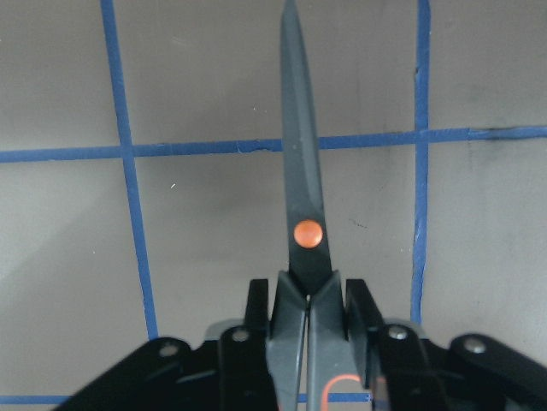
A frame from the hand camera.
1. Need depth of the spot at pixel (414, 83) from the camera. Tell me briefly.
That's 30.4cm.
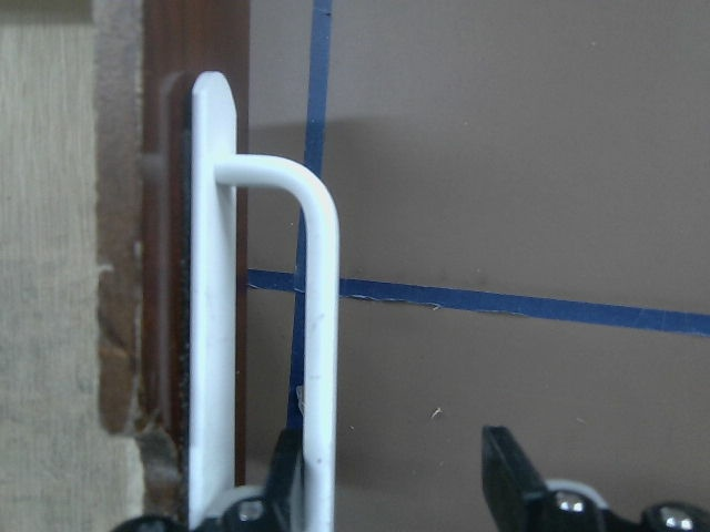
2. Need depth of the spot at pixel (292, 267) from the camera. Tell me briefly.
That's 27.1cm.
